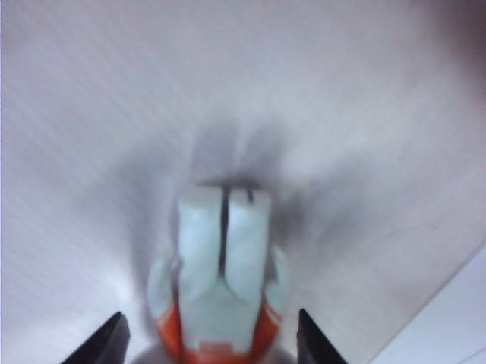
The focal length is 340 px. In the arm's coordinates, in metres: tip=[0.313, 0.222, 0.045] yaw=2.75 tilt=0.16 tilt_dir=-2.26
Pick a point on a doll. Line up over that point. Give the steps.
Doll: at (224, 258)
Going straight down, the gripper lands at: (215, 315)
Offset right in the image ≈ 0.003 m
Offset up in the image ≈ 0.016 m
Image right, in the arm's axes = (cos(yaw), sin(yaw)) = (cos(2.75), sin(2.75)) = (-0.924, 0.382)
Image up, in the arm's axes = (-sin(yaw), cos(yaw)) = (-0.382, -0.924)
Move = offset right × image right + offset up × image up = 0.003 × (-0.924, 0.382) + 0.016 × (-0.382, -0.924) = (-0.009, -0.014) m
Goal = tip + move = (0.313, 0.222) + (-0.009, -0.014) = (0.304, 0.208) m
Length of the move = √((-0.009)² + (-0.014)²) = 0.017 m
Already lined up (within 0.02 m)? 0.017 < 0.02, so yes
